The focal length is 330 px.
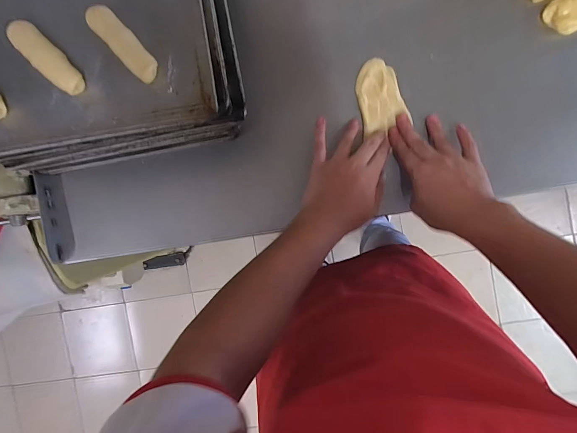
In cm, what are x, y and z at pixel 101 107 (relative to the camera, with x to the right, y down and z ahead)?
(-20.0, -11.6, 34.2)

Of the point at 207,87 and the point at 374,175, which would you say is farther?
the point at 374,175

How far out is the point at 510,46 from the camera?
19.42 inches

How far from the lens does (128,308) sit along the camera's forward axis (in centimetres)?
138.0

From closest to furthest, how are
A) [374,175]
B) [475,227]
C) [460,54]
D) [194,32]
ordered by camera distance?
[194,32] < [475,227] < [374,175] < [460,54]

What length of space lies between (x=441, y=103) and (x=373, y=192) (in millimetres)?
188

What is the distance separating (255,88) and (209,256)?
1.005 m

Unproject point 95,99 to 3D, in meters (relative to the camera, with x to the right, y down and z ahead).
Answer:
(-0.207, -0.125, 0.343)

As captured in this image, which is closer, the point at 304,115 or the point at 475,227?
the point at 475,227

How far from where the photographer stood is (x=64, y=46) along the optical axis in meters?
0.338

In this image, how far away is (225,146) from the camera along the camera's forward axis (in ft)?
1.696

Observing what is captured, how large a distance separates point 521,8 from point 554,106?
0.148m

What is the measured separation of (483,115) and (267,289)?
0.420 meters

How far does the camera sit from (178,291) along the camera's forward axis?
4.461 feet

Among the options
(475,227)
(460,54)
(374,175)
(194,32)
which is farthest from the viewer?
(460,54)

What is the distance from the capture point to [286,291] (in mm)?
355

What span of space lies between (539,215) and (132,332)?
5.547 feet

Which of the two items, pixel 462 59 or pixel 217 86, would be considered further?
pixel 462 59

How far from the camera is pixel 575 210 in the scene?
1.311 metres

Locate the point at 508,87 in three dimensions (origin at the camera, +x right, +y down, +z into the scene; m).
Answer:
(0.319, -0.188, 0.509)

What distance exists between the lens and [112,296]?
147.6 cm

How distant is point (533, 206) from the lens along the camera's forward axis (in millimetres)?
1302

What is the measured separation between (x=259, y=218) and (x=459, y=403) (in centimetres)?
40.5
